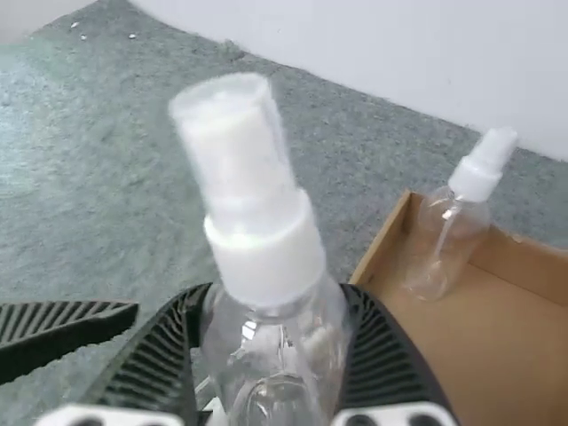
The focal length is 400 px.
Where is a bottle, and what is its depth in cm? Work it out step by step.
Pixel: (453, 224)
Endpoints: (433, 192), (488, 228)
Apparent size = √((488 - 433)² + (228 - 192)²) = 66 px
Actual size ≈ 5.0 cm
Distance = focal length · actual size / apparent size = 400 · 5.0 / 66 = 30.3 cm
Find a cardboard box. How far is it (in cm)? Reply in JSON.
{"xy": [492, 341], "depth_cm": 35.2}
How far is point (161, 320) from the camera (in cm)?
10.5
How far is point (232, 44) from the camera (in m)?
0.681
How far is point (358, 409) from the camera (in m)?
0.079
